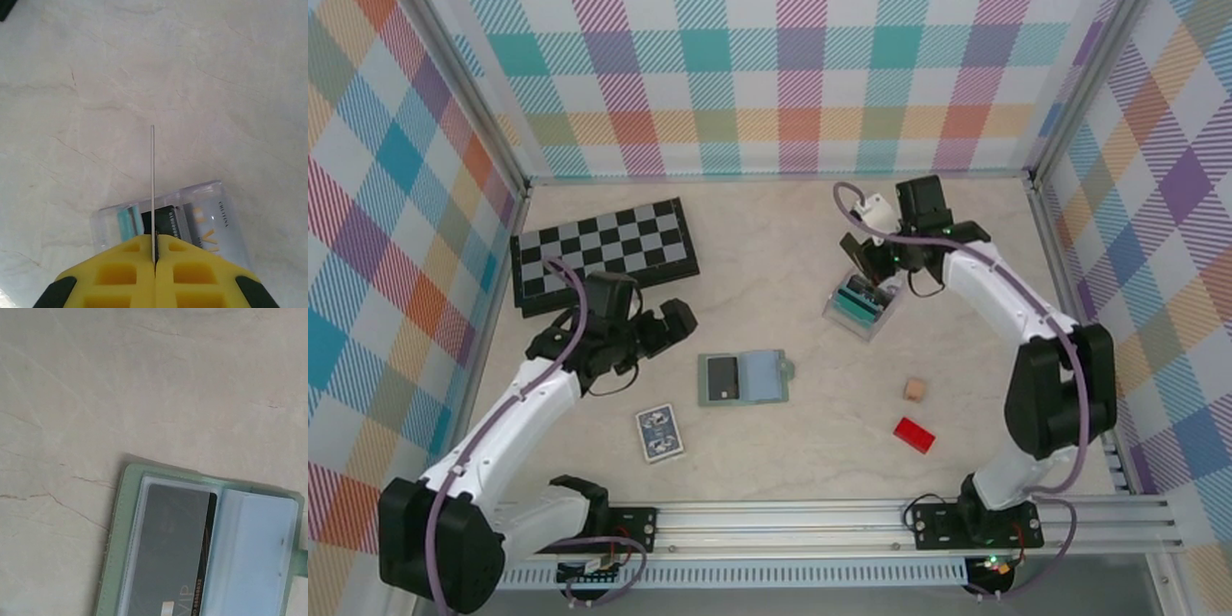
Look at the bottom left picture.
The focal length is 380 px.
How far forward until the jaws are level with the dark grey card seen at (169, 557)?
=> 10.5 cm more.
